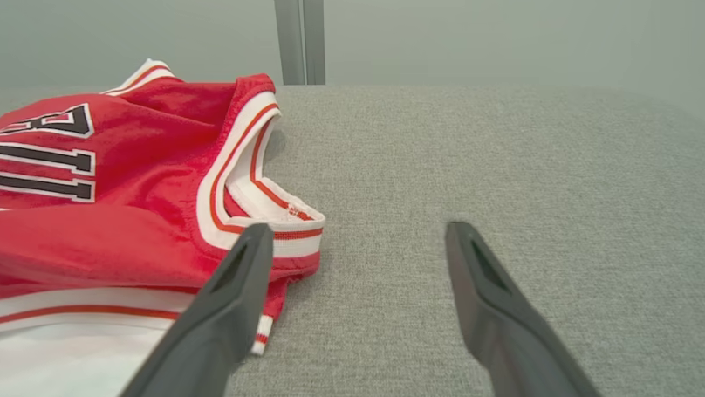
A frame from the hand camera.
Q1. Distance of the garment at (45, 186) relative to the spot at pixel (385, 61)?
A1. 58.9 centimeters.

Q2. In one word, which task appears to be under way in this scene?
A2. Folding

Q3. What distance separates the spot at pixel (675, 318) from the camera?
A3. 20.7 centimeters.

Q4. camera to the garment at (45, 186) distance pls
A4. 21.6 centimeters.

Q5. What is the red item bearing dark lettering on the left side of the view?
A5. It is a sports jersey.

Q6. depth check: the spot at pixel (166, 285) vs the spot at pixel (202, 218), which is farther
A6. The spot at pixel (202, 218).

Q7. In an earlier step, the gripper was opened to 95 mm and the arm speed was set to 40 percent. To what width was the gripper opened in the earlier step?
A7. The gripper was opened to 95 mm.

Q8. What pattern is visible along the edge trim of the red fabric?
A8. The trim has white bands with a thin red-orange stripe running along them.

